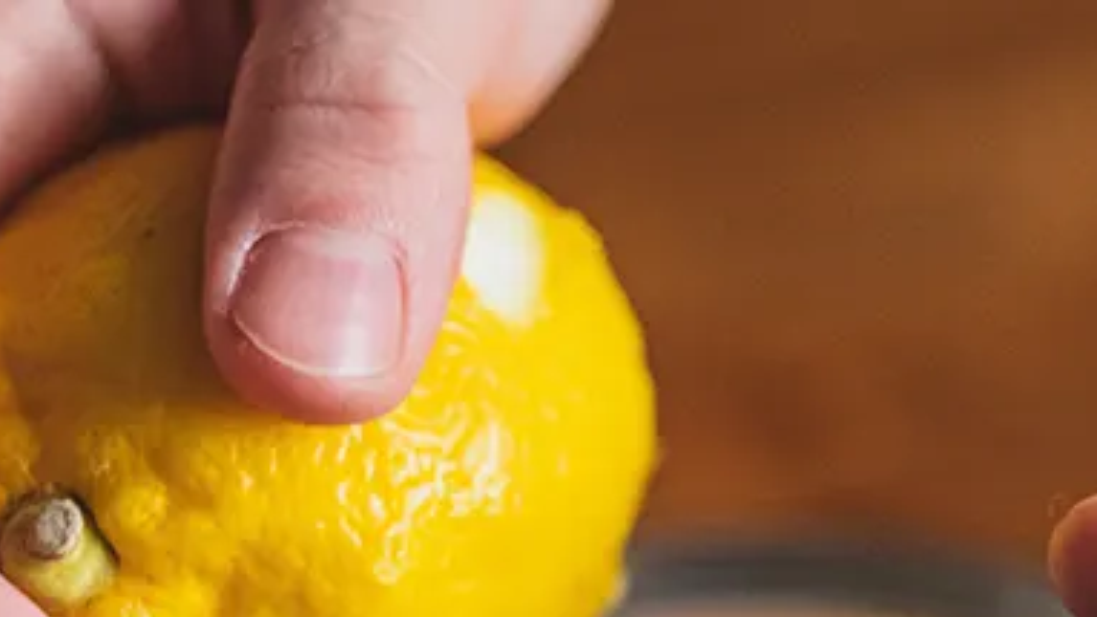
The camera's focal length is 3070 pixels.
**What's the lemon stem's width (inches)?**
0.3

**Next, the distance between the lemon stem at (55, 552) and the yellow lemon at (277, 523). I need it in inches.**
0.8

